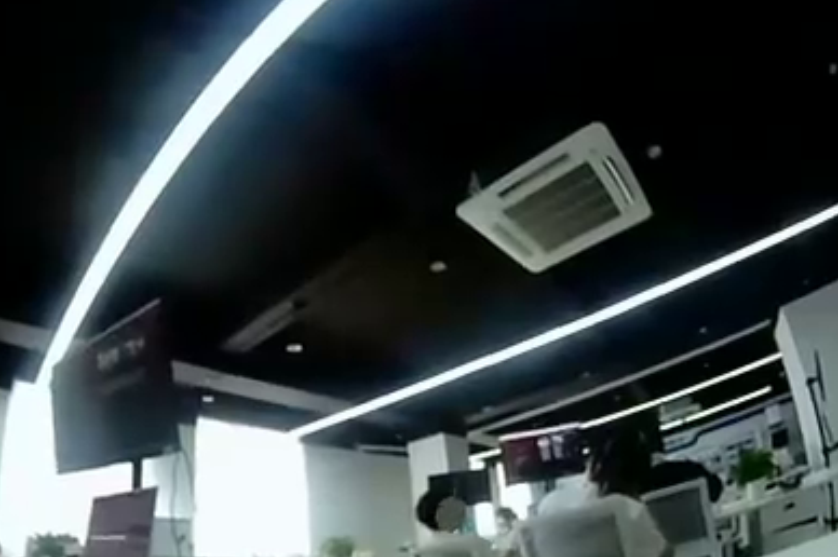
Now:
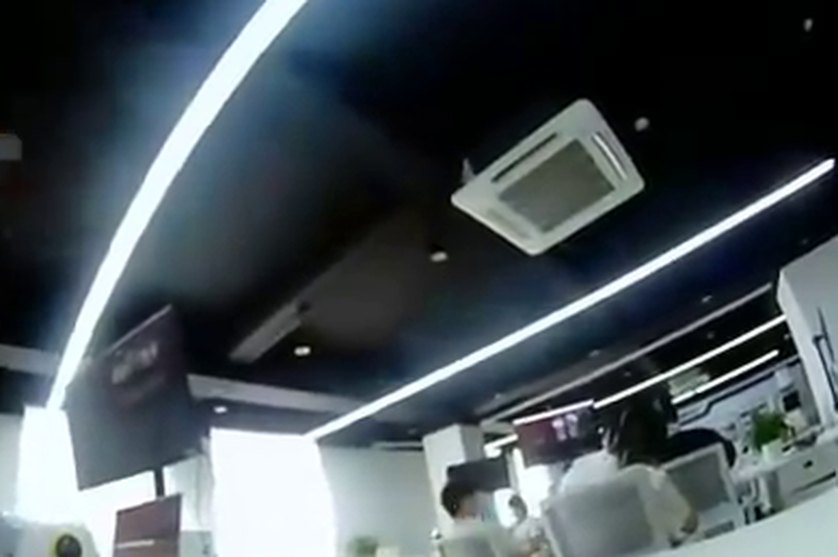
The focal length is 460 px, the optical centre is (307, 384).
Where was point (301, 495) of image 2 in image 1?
[281, 491]
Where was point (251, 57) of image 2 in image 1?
[267, 51]
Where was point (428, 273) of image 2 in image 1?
[426, 281]
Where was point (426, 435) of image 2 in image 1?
[411, 441]
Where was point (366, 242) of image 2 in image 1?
[366, 245]
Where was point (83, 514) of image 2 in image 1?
[61, 497]
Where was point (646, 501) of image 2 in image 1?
[623, 532]
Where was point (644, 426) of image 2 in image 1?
[627, 458]
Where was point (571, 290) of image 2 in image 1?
[569, 310]
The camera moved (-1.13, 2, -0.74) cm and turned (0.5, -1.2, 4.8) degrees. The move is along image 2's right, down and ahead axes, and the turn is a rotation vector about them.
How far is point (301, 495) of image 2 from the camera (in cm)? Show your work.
In image 1: (281, 491)
Lens distortion: small
Corrected for the turn = (281, 491) rotated by (-0.5, 1.2, -4.8) degrees = (300, 497)
Parallax in y = 497 − 495 = 2 px, too small to triangulate
Depth by eye ≈ 597.2 cm
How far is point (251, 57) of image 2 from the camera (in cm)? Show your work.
In image 1: (267, 51)
Lens distortion: too large to triangulate
Depth by eye ≈ 137.8 cm
